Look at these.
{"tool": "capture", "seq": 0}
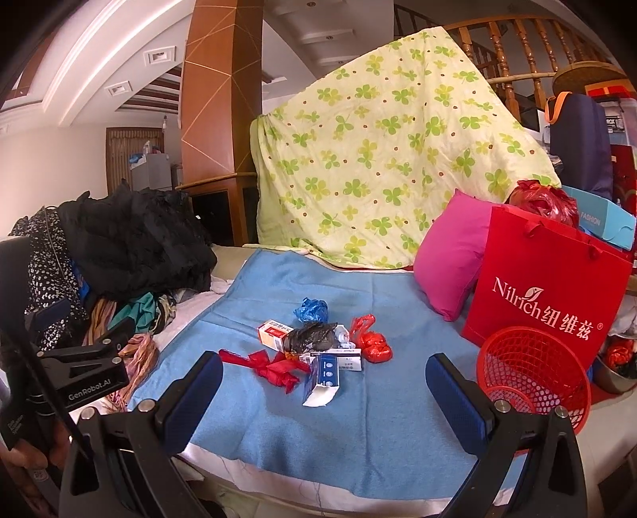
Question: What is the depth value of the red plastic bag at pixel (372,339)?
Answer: 19.7 inches

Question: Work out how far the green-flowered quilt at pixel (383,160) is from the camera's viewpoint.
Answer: 42.5 inches

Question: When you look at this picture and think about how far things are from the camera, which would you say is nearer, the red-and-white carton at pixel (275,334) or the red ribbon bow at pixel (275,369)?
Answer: The red ribbon bow

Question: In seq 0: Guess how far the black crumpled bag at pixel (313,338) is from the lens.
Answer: 18.8 inches

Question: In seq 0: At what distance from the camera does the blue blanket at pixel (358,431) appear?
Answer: 13.5 inches

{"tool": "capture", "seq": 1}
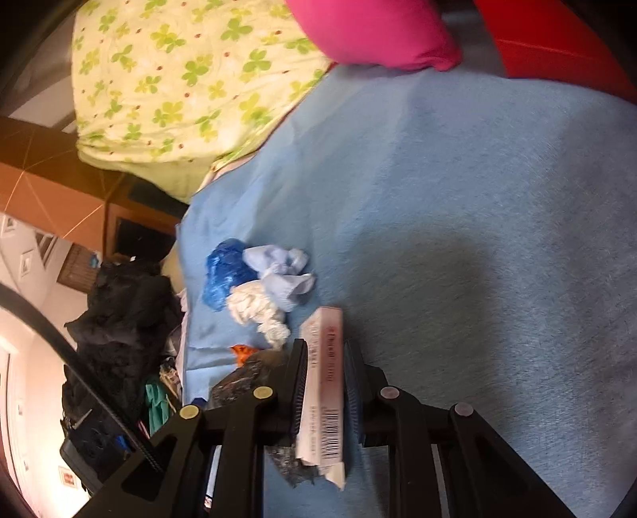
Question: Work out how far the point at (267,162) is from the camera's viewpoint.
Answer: 16.9 inches

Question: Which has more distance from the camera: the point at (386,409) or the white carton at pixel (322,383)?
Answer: The white carton at pixel (322,383)

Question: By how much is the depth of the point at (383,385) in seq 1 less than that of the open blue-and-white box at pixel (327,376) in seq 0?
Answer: 12.6 inches

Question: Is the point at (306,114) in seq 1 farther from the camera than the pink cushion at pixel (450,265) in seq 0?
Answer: No

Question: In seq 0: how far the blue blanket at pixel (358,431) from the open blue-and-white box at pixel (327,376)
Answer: 4.4 inches

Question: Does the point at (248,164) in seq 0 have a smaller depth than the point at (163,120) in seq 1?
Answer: No

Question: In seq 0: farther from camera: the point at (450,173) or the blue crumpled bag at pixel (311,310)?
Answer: The point at (450,173)

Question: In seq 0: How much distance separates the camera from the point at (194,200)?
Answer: 47.7 inches

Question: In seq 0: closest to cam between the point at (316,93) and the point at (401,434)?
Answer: The point at (401,434)

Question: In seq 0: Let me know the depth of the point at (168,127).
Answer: 134.0 inches

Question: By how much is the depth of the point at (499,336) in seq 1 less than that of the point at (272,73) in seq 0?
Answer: 111.1 inches

